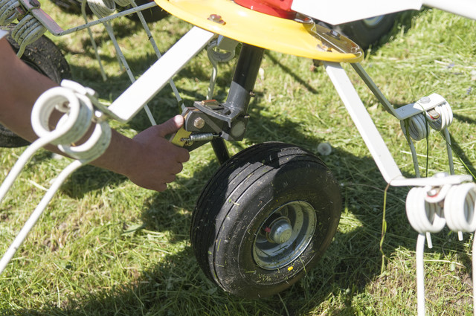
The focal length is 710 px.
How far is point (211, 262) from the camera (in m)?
1.617
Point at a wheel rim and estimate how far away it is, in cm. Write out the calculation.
Pixel: (284, 235)
Opposite edges: (259, 265), (309, 204)
Size in the image = sqrt((309 - 259)^2 + (265 - 204)^2) = 79 px
Actual size: about 19.5 cm
Depth = focal length * actual size / size in the image = 710 * 19.5 / 79 = 175.3 cm
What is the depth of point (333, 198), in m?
1.711
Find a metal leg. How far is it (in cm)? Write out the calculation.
Pixel: (159, 74)
Opposite edges: (113, 116), (207, 31)
Size in the image = sqrt((207 - 113)^2 + (116 - 31)^2) = 127 px
Actual size: about 25.4 cm
Depth = focal length * actual size / size in the image = 710 * 25.4 / 127 = 142.0 cm
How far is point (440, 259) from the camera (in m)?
1.895
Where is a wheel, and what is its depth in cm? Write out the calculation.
Pixel: (265, 218)
Opposite edges: (216, 282), (315, 156)
Size in the image = sqrt((315 - 216)^2 + (282 - 156)^2) = 160 px
Actual size: about 36.9 cm
Depth = focal length * actual size / size in the image = 710 * 36.9 / 160 = 163.7 cm
